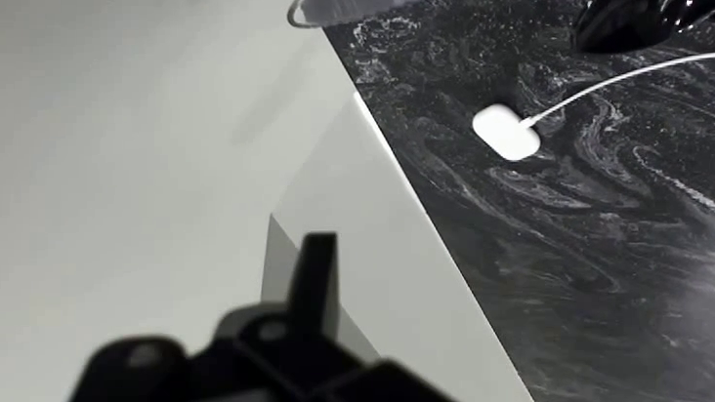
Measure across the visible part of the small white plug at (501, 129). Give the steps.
True span ~ 6.7 cm
Endpoints: (475, 113), (536, 152)
Span in pixels = sqrt((536 - 475)**2 + (152 - 113)**2) = 72 px
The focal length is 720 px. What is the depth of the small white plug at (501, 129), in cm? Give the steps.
Depth = focal length * true span / span in pixels = 720 * 6.7 / 72 = 67.0 cm
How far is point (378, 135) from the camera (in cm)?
77.8
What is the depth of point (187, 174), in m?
0.76
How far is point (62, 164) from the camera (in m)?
0.87
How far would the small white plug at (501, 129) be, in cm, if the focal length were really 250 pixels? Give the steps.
Depth = focal length * true span / span in pixels = 250 * 6.7 / 72 = 23.3 cm
